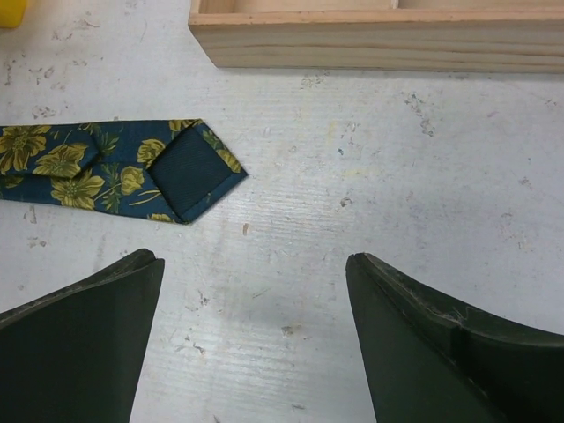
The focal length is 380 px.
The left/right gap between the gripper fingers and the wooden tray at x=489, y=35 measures 11.6 centimetres right.
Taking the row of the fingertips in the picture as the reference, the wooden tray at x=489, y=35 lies above it.
